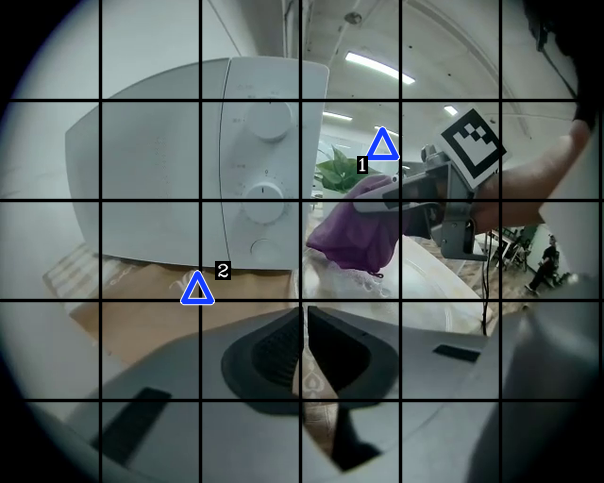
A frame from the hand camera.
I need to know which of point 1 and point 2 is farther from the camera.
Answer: point 1
